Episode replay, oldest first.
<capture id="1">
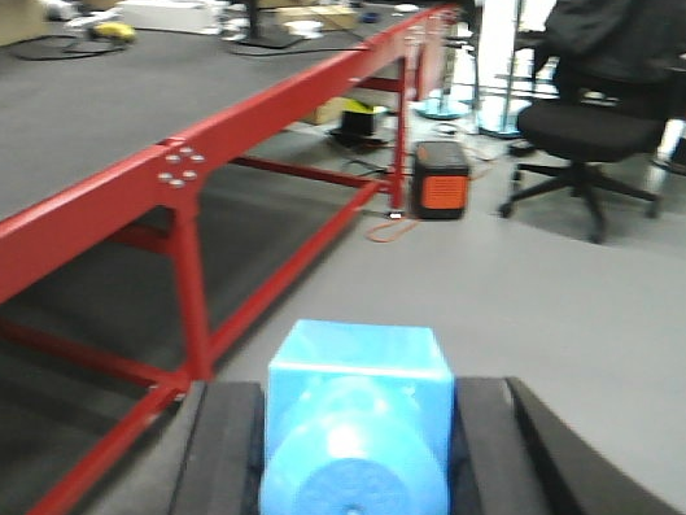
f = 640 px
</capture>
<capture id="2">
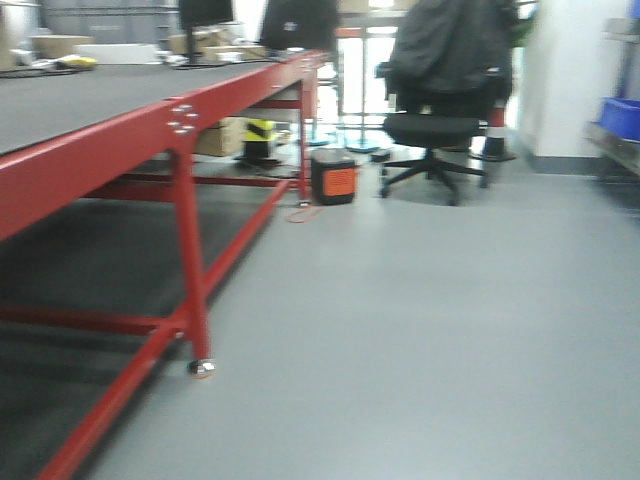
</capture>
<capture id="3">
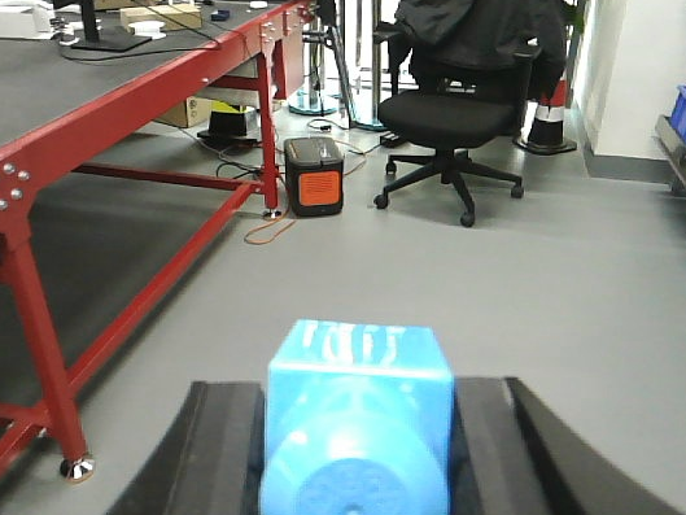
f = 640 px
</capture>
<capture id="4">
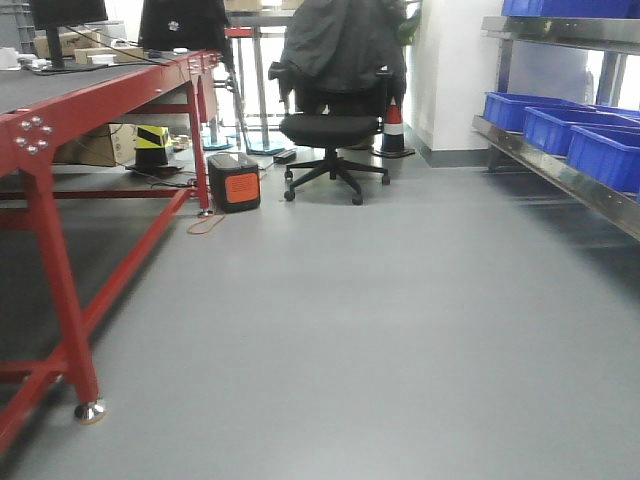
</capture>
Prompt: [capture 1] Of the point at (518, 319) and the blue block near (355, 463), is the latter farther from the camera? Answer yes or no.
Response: No

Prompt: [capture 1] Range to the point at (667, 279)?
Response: Roughly 2.21 metres from the viewpoint.

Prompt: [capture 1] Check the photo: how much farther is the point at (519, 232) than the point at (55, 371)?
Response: About 0.65 metres.

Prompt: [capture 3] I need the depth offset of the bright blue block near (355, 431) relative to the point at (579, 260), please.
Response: Approximately -2.21 metres.

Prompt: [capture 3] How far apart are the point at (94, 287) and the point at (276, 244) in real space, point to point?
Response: Straight line: 0.65 metres.

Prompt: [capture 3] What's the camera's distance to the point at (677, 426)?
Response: Somewhere near 1.63 metres.

